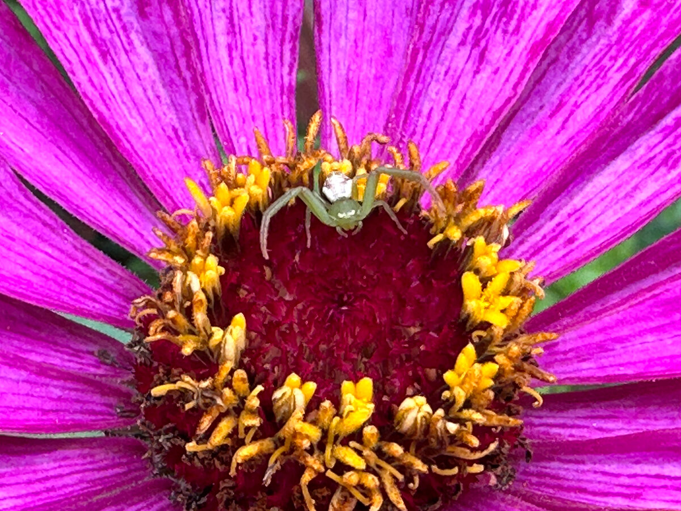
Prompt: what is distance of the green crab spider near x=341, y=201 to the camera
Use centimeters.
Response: around 10.9 centimetres

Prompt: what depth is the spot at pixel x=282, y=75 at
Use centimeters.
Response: around 12.2 centimetres

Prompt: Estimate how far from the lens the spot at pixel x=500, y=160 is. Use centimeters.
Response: around 12.2 centimetres

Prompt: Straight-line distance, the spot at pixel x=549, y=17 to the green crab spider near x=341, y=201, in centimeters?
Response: around 2.1 centimetres

